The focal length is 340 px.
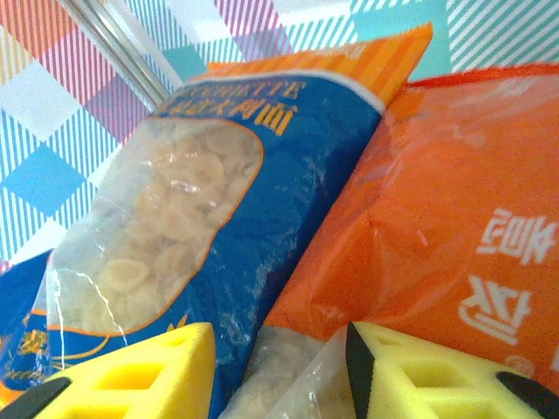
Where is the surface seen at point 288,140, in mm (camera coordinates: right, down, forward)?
(6, -31, 153)

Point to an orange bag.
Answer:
(454, 201)

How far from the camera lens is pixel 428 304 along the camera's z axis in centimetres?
8.6

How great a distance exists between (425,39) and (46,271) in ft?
0.706

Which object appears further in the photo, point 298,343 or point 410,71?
point 410,71

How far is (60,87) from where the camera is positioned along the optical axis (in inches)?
21.34

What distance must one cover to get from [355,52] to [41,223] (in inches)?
22.92

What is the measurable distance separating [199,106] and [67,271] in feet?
0.343

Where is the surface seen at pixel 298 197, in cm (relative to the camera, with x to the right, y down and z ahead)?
(1.0, -0.5, 14.3)

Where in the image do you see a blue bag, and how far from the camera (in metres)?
(288, 192), 0.144 metres

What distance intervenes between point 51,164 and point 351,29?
501 millimetres

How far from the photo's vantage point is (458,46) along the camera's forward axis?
1.002ft

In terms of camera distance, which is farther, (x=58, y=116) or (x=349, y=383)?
(x=58, y=116)

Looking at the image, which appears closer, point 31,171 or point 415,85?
point 415,85

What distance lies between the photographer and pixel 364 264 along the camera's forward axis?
10.3cm

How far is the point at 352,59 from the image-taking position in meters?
0.174

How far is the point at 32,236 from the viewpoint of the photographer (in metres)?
0.555

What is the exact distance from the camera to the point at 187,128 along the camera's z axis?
0.564 feet

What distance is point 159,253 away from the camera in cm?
14.6
